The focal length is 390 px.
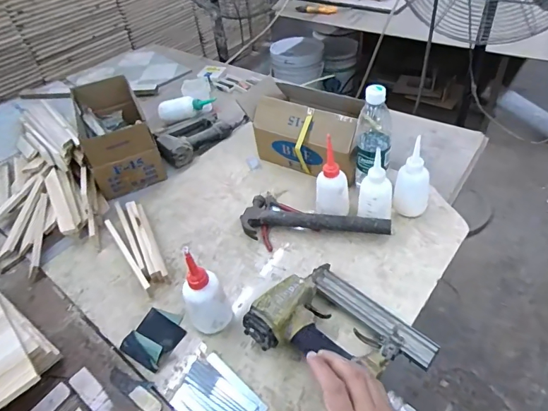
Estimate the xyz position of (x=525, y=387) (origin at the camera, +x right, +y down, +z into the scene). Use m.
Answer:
(0.718, 0.518, 1.115)

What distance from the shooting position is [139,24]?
5.953 feet

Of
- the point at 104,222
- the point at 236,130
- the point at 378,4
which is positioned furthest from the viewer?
the point at 378,4

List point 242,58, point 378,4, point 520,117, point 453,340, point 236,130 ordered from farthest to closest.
point 242,58, point 520,117, point 378,4, point 453,340, point 236,130

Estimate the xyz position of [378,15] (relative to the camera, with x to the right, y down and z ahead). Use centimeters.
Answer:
(44.5, -80.8, 161.3)

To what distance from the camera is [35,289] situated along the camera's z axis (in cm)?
74.8

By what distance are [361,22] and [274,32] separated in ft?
3.33

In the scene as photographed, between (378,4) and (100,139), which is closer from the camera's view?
(100,139)

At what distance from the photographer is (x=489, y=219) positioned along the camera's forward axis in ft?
5.09

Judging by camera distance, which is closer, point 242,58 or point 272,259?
point 272,259

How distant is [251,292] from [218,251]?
0.366 ft

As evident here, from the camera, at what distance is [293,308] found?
56.5 cm

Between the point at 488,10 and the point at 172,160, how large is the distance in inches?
38.72

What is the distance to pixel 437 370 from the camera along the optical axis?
3.892 ft

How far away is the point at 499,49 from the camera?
3.889 ft

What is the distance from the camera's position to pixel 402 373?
3.885 feet

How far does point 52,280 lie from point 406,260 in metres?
0.64

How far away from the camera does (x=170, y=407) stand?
547 mm

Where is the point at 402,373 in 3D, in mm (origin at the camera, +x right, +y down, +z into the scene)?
(386, 500, 1185)

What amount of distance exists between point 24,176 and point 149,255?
407 millimetres

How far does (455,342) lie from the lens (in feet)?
4.05

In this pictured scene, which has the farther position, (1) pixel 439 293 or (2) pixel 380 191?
(1) pixel 439 293

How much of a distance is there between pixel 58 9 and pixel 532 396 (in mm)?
2148
